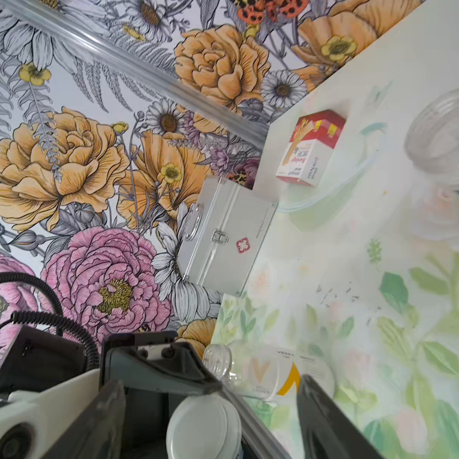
How do I get my jaws over to the white cap at (205, 426)? Need all three directions. Left 3 mm, down 57 mm, forward 19 mm
